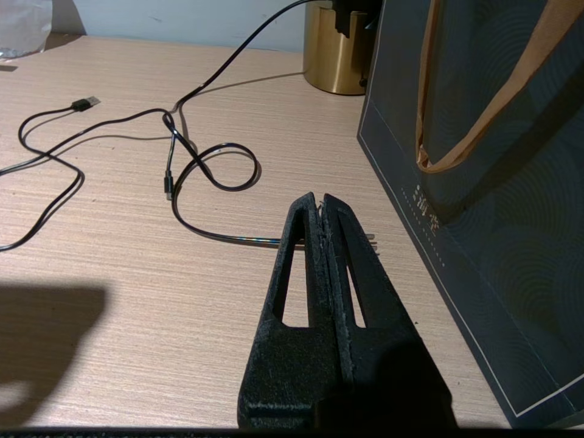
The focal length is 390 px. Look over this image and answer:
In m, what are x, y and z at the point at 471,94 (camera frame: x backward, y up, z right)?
(-0.240, 0.076, 0.109)

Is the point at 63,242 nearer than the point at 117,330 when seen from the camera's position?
No

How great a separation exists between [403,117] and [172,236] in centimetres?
22.2

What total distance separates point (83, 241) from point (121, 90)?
24.5cm

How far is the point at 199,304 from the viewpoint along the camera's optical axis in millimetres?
297

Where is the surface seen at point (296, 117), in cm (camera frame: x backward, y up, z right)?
(-46.9, 12.1, 0.5)

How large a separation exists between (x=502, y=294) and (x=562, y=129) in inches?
4.28

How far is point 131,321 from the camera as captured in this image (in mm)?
284

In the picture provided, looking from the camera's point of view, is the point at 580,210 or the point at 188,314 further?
the point at 188,314

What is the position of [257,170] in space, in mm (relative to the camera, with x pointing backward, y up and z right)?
(-402, 49, -36)

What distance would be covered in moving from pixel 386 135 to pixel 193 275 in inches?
8.44

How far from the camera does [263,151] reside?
42.4 centimetres

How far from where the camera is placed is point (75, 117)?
1.478ft

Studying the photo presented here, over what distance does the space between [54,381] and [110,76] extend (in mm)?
403

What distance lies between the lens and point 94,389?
0.822 feet

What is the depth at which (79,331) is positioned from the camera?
0.277 metres

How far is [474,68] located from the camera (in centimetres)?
23.5

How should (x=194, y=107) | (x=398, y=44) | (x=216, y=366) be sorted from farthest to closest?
(x=194, y=107) → (x=398, y=44) → (x=216, y=366)

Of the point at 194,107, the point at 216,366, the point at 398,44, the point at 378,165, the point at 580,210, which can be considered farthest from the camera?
the point at 194,107

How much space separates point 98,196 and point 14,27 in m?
0.327

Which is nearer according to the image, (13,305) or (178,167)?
(13,305)

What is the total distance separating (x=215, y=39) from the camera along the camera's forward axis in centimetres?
58.4

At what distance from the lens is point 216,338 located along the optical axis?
0.916 ft
